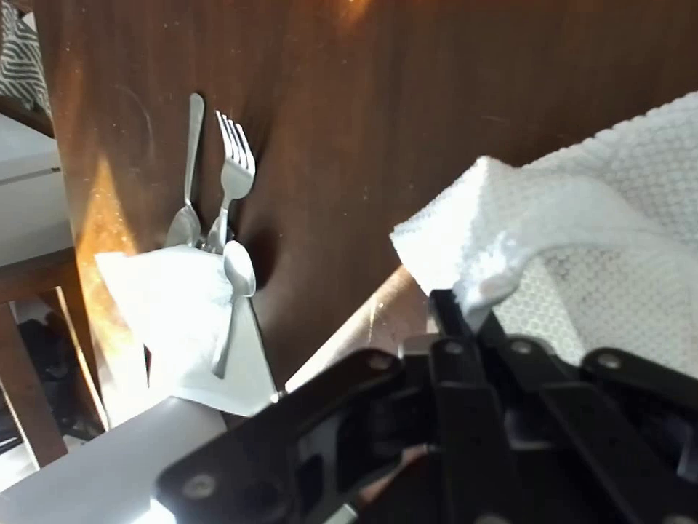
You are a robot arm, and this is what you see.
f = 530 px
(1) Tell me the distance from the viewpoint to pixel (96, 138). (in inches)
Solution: The depth of pixel (96, 138) is 17.7 in.
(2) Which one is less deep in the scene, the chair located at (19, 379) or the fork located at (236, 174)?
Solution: Of the fork located at (236, 174) and the chair located at (19, 379), the one nearer the lens is the fork.
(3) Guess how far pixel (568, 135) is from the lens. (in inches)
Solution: From the viewpoint of this photo, pixel (568, 135) is 9.3 in away.
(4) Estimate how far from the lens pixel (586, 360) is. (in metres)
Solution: In this image, the depth of pixel (586, 360) is roughly 0.122 m.
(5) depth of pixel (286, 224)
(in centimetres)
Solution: Seen from the camera, pixel (286, 224) lies at a depth of 35.7 cm.
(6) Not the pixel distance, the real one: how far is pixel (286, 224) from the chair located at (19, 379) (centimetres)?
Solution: The chair located at (19, 379) lies at a distance from pixel (286, 224) of about 53.5 cm.
